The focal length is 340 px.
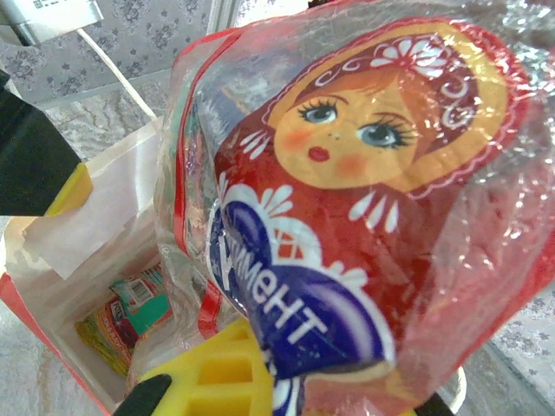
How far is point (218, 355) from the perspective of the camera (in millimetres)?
71

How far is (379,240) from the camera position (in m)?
0.054

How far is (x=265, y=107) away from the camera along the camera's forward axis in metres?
0.079

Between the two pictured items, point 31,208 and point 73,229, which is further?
point 73,229

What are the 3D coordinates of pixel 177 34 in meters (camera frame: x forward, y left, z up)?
(0.639, 0.193, 0.331)

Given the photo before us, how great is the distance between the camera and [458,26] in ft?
0.232

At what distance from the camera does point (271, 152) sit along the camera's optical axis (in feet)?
0.226

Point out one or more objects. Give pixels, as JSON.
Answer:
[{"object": "bag", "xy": [88, 235]}, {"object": "orange-yellow packet", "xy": [100, 333]}, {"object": "teal packet", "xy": [140, 299]}]

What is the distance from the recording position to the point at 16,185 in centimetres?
16.0

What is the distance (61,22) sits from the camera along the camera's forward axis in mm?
159

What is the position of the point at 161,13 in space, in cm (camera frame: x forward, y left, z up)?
(57.9, 20.2, 33.7)

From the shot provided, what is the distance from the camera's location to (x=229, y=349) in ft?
0.238

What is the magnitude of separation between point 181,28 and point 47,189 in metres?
0.568

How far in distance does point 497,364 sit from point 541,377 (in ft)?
0.217

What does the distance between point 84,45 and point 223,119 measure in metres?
0.584

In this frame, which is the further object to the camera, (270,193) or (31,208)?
(31,208)

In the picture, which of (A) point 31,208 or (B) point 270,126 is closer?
(B) point 270,126
